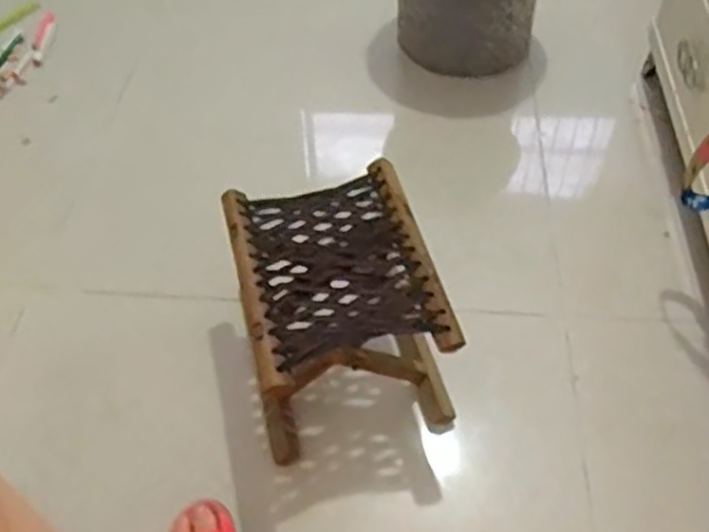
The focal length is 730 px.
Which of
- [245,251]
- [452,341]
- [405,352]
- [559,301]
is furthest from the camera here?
[559,301]

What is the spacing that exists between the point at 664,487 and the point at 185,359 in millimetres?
650

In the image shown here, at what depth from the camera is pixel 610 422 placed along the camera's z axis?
39.34 inches

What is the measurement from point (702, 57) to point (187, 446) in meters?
0.972

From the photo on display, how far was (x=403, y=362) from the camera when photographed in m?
0.991

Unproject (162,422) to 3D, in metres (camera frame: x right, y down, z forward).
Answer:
(-0.256, 0.208, 0.970)

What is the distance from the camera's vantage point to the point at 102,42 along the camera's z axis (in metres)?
1.535

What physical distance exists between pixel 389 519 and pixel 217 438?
0.813 feet

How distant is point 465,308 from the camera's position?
110.0 cm

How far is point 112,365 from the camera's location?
987 millimetres

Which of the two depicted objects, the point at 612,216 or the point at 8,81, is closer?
the point at 612,216

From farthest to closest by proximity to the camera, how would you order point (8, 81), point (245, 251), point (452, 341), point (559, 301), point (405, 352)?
point (8, 81), point (559, 301), point (405, 352), point (245, 251), point (452, 341)

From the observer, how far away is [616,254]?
1.192 m

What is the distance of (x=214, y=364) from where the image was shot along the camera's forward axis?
1.025 meters

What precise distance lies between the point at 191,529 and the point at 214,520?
29 mm

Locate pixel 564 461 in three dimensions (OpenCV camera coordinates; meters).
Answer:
(0.272, 0.253, 0.957)

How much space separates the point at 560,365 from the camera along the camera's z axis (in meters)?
1.059

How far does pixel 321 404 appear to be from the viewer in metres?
0.976

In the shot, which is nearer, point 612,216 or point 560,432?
point 560,432

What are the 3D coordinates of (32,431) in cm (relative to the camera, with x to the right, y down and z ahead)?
(-41.6, 21.4, 93.7)

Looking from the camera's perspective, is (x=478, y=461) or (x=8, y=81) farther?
(x=8, y=81)

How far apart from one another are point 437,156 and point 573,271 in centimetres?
48.1

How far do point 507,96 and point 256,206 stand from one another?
0.725 m
